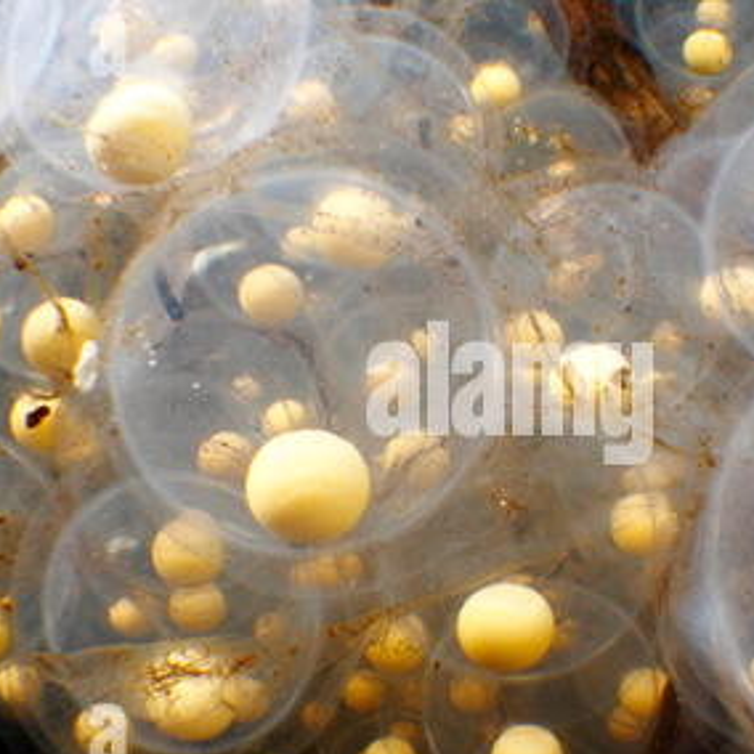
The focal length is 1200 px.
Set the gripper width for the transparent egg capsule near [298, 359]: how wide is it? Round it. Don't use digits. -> Two centimetres.
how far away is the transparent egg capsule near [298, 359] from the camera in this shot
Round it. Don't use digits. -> Six centimetres.
